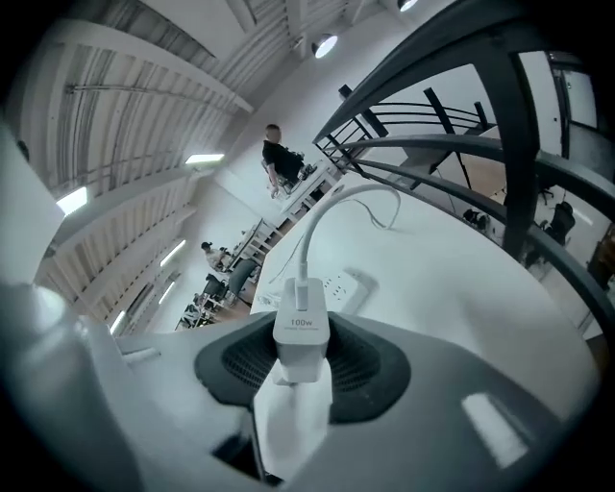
(1) If I'm looking through this camera, how far away is the surface at <338, 187>? Tell me briefly.
Solution: I'd say 54.5 cm.
(2) Tell me the distance from the viewpoint to the charger. Tell me briefly. Write "skip" for anything that's not in the picture.
Solution: 7.9 cm or so.
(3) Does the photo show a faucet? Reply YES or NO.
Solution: NO
(4) What's the z-distance of the surface at <334, 139> from the camera? Tell me briefly.
Solution: 114.7 cm from the camera.
